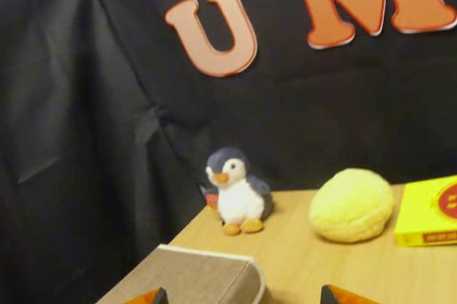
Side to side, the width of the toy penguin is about 12 cm.
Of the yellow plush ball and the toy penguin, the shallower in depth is the yellow plush ball.
